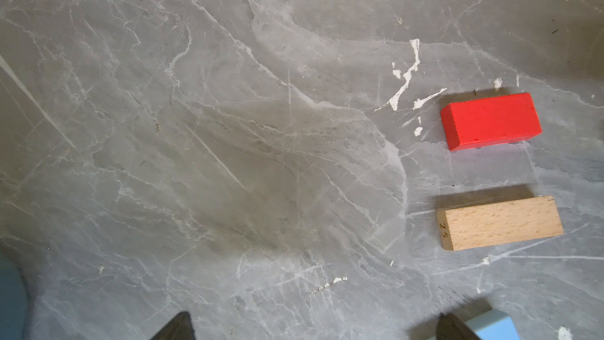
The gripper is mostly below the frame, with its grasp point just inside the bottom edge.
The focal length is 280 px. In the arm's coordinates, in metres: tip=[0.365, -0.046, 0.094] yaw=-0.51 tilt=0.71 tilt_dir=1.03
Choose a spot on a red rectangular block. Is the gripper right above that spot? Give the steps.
Red rectangular block: at (491, 120)
Going straight down, the gripper lands at: (306, 290)
Gap right in the picture ≈ 0.127 m
Gap up in the picture ≈ 0.104 m
Picture right, in the arm's axes = (cos(yaw), sin(yaw)) = (cos(-0.51), sin(-0.51)) = (0.873, -0.488)
Picture up, in the arm's axes = (-sin(yaw), cos(yaw)) = (0.488, 0.873)
Move = gap right × picture right + gap up × picture up = 0.127 × (0.873, -0.488) + 0.104 × (0.488, 0.873) = (0.162, 0.029) m
Goal = tip + move = (0.365, -0.046) + (0.162, 0.029) = (0.527, -0.017) m
Length of the move = √(0.162² + 0.029²) = 0.165 m
Lined up (within 0.02 m)? 0.165 ≥ 0.02, so no
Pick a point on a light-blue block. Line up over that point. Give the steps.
Light-blue block: at (494, 326)
Going straight down, the gripper lands at: (306, 290)
Gap right in the picture ≈ 0.112 m
Gap up in the picture ≈ -0.018 m
Picture right, in the arm's axes = (cos(yaw), sin(yaw)) = (cos(-0.51), sin(-0.51)) = (0.873, -0.488)
Picture up, in the arm's axes = (-sin(yaw), cos(yaw)) = (0.488, 0.873)
Move = gap right × picture right + gap up × picture up = 0.112 × (0.873, -0.488) + (-0.018) × (0.488, 0.873) = (0.089, -0.070) m
Goal = tip + move = (0.365, -0.046) + (0.089, -0.070) = (0.454, -0.116) m
Length of the move = √(0.089² + (-0.070)²) = 0.113 m
Lined up before the move (within 0.02 m)? 0.113 ≥ 0.02, so no
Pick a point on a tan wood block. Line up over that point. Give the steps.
Tan wood block: at (486, 225)
Going straight down, the gripper lands at: (306, 290)
Gap right in the picture ≈ 0.115 m
Gap up in the picture ≈ 0.038 m
Picture right, in the arm's axes = (cos(yaw), sin(yaw)) = (cos(-0.51), sin(-0.51)) = (0.873, -0.488)
Picture up, in the arm's axes = (-sin(yaw), cos(yaw)) = (0.488, 0.873)
Move = gap right × picture right + gap up × picture up = 0.115 × (0.873, -0.488) + 0.038 × (0.488, 0.873) = (0.119, -0.023) m
Goal = tip + move = (0.365, -0.046) + (0.119, -0.023) = (0.484, -0.069) m
Length of the move = √(0.119² + (-0.023)²) = 0.121 m
Lined up before the move (within 0.02 m)? 0.121 ≥ 0.02, so no
